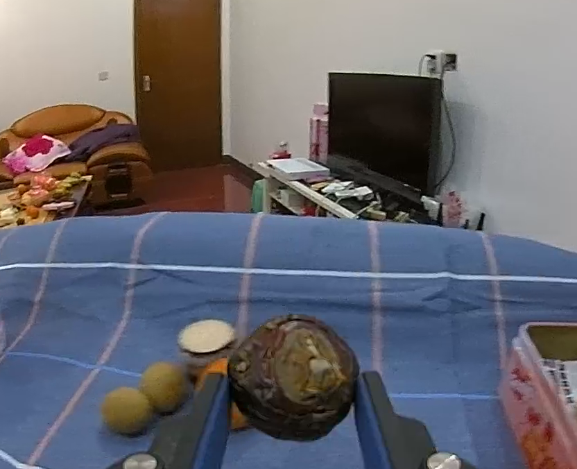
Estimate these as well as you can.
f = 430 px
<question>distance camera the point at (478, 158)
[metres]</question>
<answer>1.437 m</answer>
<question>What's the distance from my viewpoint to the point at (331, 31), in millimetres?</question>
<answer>2281 mm</answer>
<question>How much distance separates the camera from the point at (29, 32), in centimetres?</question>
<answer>319.8 cm</answer>
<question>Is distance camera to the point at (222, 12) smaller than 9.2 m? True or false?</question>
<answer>True</answer>
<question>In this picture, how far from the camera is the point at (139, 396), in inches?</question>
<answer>8.1 in</answer>
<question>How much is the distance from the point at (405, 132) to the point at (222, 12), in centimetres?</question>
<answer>325.8 cm</answer>
